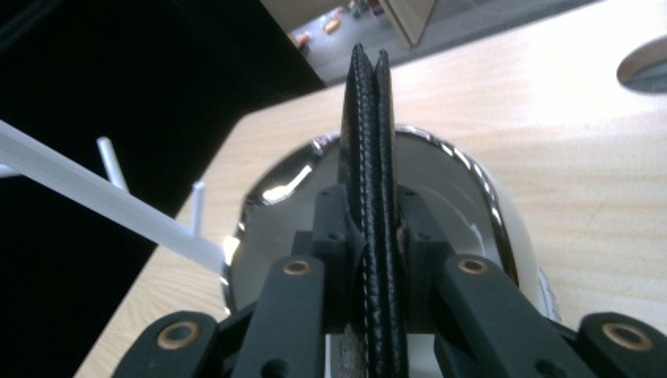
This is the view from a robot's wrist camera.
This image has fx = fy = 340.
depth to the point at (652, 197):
17 centimetres.
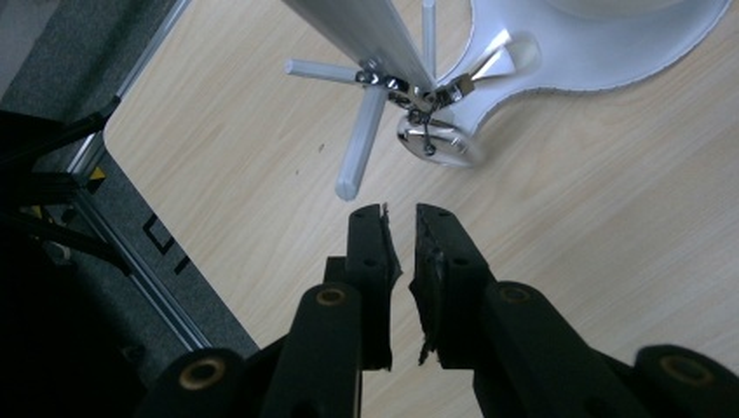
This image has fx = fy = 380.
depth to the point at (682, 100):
27 centimetres.
